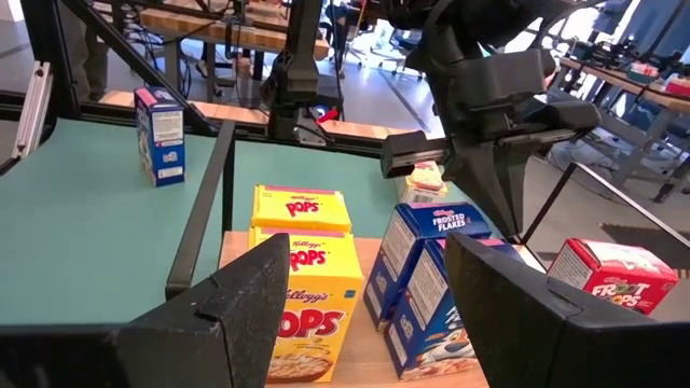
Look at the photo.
(1) To move the blue box @ column 159, row 109 off the picture by the shortest route, should it be slid right or left?
Solution: Left.
(2) If the image were rotated a full 360 degrees, which side would the red box @ column 617, row 271 be on, left or right?
Solution: Right.
